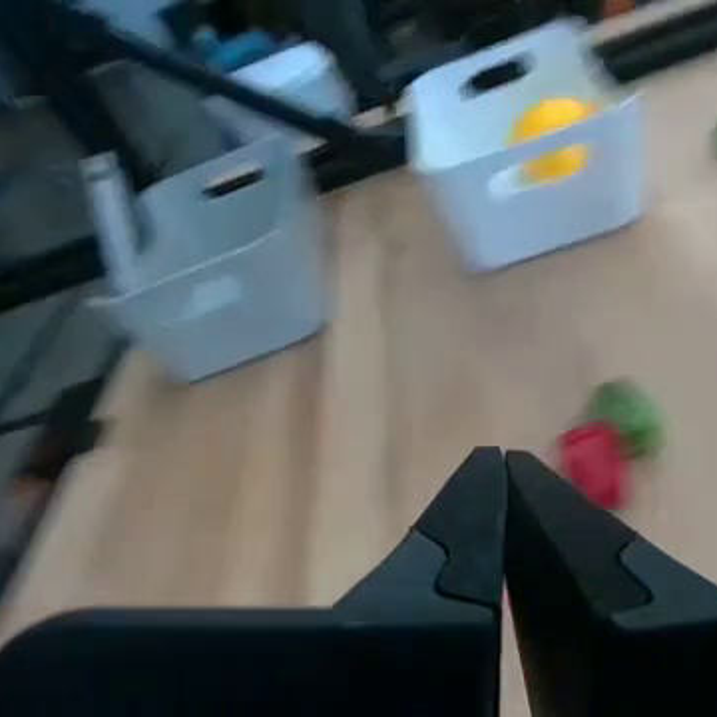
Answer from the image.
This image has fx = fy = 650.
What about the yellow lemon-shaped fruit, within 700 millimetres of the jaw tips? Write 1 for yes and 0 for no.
1
